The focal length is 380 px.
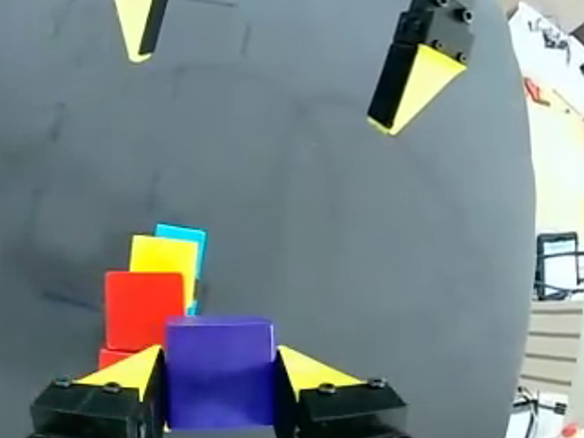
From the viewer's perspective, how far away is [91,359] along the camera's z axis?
0.222 m

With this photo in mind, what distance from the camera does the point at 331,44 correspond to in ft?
1.049

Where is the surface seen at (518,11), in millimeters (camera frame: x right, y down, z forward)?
(1160, -963, 1418)

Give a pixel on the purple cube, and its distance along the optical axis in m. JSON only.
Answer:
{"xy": [219, 373], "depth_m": 0.098}

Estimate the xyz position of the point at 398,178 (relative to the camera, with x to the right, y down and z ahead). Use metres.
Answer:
(0.091, -0.033, 0.314)

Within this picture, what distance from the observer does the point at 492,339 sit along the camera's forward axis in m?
0.321

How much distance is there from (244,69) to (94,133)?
0.424 ft

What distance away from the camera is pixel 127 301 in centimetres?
13.4

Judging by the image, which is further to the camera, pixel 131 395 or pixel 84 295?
pixel 84 295

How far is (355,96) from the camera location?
316 millimetres

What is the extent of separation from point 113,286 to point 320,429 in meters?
0.100

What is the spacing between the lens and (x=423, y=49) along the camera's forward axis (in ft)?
0.392

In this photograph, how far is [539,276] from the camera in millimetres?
905

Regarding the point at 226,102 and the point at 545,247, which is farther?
the point at 545,247

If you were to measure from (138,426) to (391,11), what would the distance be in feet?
1.346

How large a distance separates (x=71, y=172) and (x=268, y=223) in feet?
0.488

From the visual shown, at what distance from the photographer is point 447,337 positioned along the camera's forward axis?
0.305 metres

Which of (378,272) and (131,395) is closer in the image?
(131,395)
